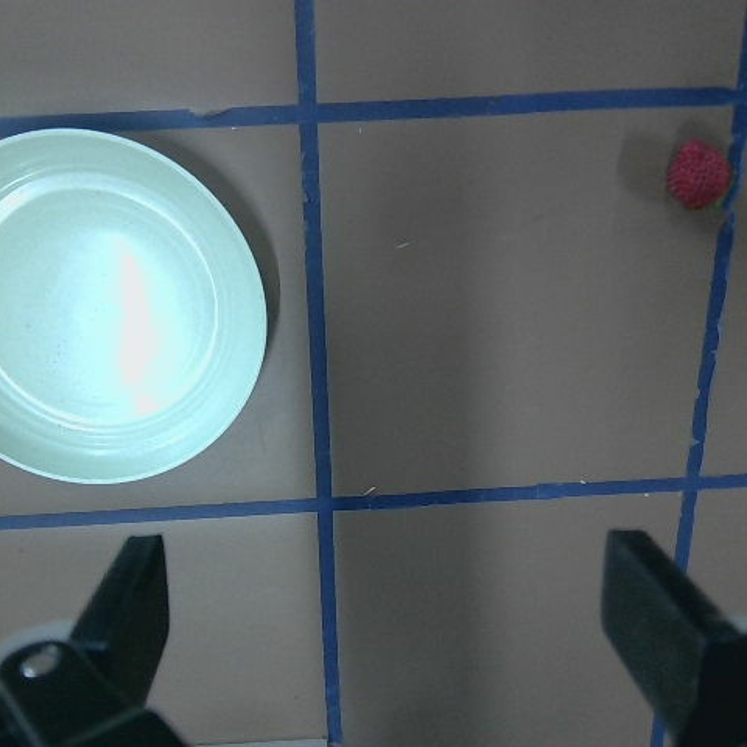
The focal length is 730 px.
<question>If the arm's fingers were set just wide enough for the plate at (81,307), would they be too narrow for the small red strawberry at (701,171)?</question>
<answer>No.</answer>
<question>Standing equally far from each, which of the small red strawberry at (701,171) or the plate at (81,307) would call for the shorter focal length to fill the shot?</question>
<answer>The plate.</answer>
